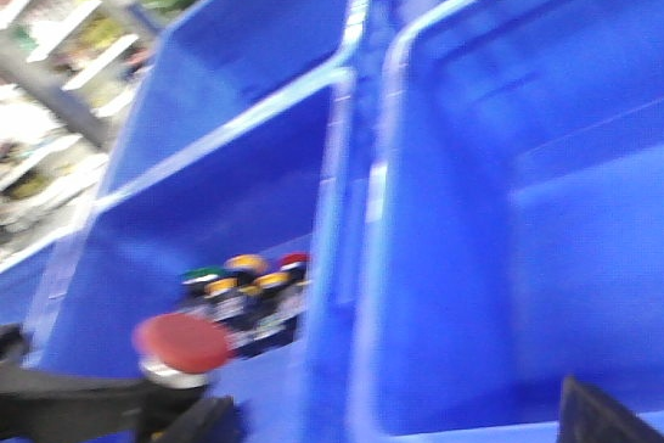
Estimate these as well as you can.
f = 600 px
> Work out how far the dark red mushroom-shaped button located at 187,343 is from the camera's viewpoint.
243 millimetres.
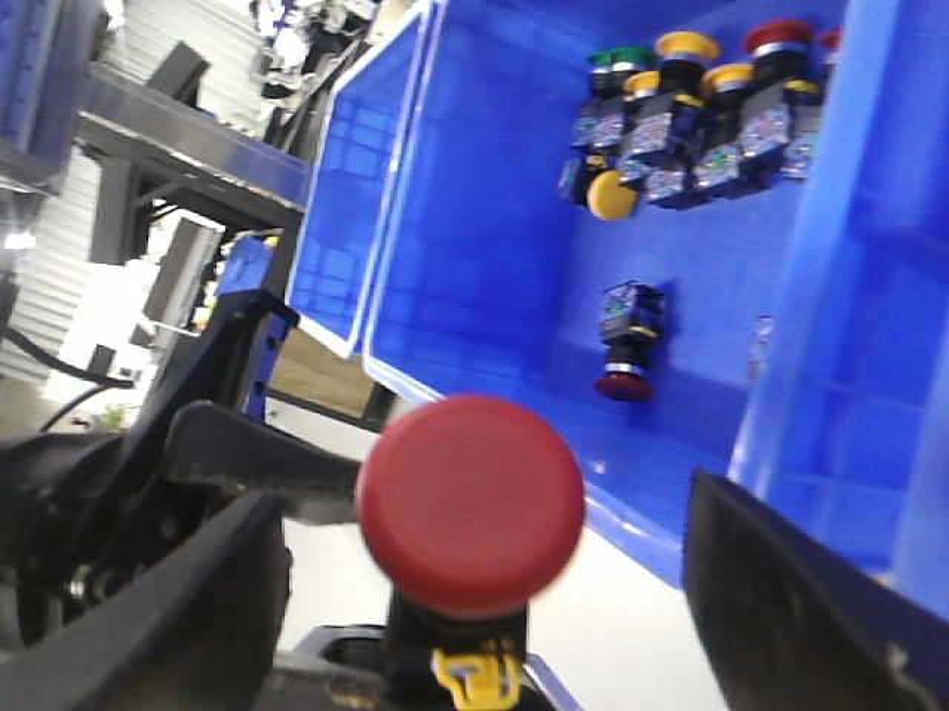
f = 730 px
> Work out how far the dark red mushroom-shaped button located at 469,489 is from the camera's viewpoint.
117 millimetres.
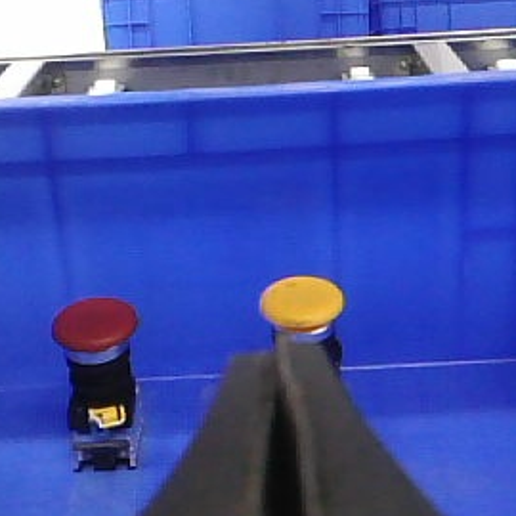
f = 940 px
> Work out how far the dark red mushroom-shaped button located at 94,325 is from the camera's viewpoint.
423 millimetres.
